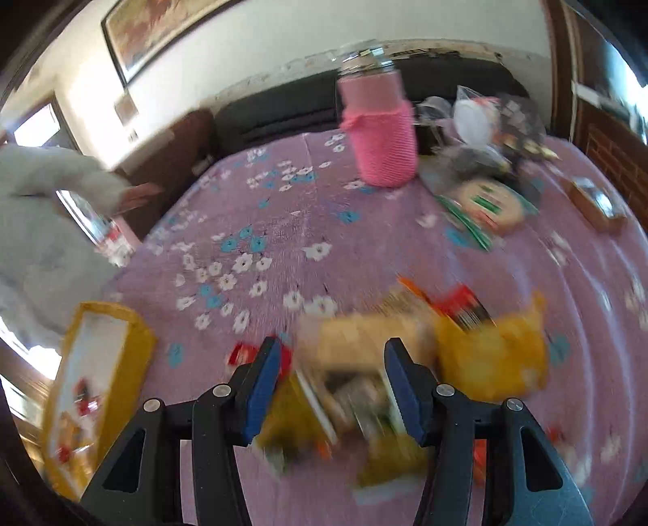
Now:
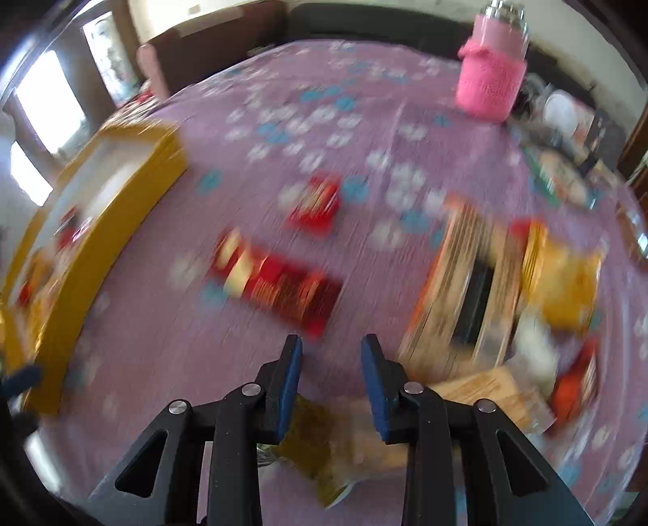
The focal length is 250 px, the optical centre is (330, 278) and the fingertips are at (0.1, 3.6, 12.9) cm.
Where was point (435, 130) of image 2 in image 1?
[343, 230]
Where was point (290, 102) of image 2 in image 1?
[216, 257]
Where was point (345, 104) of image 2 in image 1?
[257, 244]
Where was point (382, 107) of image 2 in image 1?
[290, 230]
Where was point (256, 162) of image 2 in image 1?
[204, 330]
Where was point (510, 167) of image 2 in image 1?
[426, 231]
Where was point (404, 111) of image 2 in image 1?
[308, 226]
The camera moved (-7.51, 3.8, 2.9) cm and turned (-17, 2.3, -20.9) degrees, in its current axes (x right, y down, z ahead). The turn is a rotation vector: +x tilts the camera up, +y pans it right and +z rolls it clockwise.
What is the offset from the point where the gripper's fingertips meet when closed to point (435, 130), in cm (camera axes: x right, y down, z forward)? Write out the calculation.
In image 1: (343, 230)
Lens distortion: too large to triangulate
Estimated depth ≈ 20.6 cm
Right of the camera ≈ 10.8 cm
Down from the camera ≈ -15.2 cm
Offset = (right, down, depth) − fingertips = (10.8, -15.2, 20.6) − (0.1, 3.6, 12.9) = (10.7, -18.8, 7.7) cm
Is that point where the fingertips would close? no
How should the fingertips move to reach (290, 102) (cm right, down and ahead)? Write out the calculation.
In image 1: (216, 257)
Lens distortion: noticeable, but triangulation still works here
Corrected for the turn = (216, 257) rotated by (17, -2.3, 20.9) degrees = (223, 131)
Disparity in x = 223 − 290 = -67 px
Pixels from centre = 223 − 330 = -107 px
Depth = (focal length × move right − pixels from centre × move ahead) / disparity = (250 × (-7.51) − (-107) × 2.9) / (-67) = (-1877.5 − (-310.3)) / (-67) = -1567.2 / (-67) = 23.4 cm
Right of the camera ≈ -4.6 cm
Down from the camera ≈ -20.4 cm
Offset = (right, down, depth) − fingertips = (-4.6, -20.4, 23.4) − (0.1, 3.6, 12.9) = (-4.7, -24.0, 10.5) cm
Is that point where the fingertips would close? no
